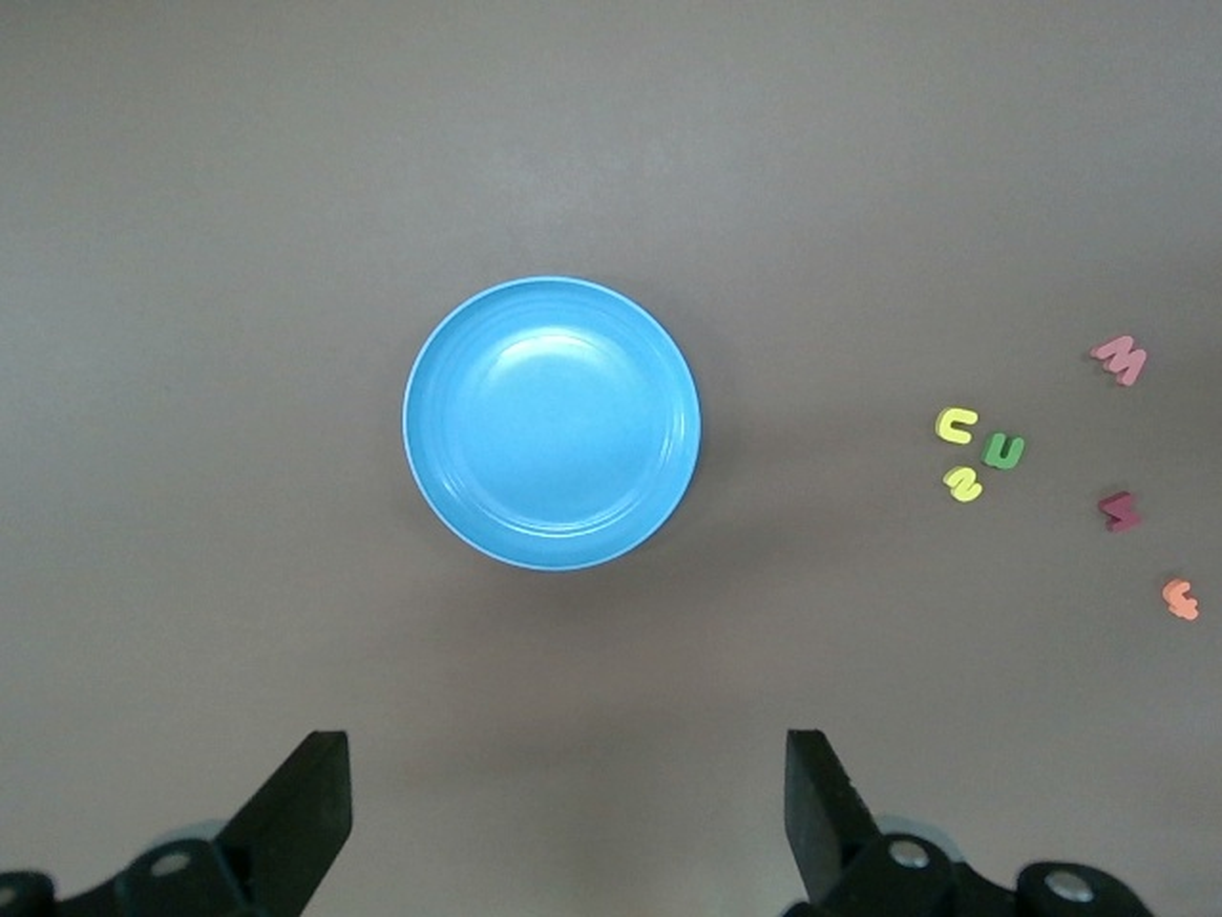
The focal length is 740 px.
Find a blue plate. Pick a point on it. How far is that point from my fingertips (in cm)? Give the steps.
Where the fingertips would meet: at (570, 747), depth ≈ 16.4 cm
Blue plate: at (554, 409), depth ≈ 51.0 cm
Forward = object depth - fingertip depth = 51.0 - 16.4 = 34.6 cm
Right of the fingertips ≈ -3.2 cm
Down from the fingertips ≈ -10.2 cm
Total distance = √(forward² + right² + down²) = √(34.6² + (-3.2)² + (-10.2)²) = 36.2 cm
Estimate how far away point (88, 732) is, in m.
0.56
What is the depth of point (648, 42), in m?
0.46
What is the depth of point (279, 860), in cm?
11.9
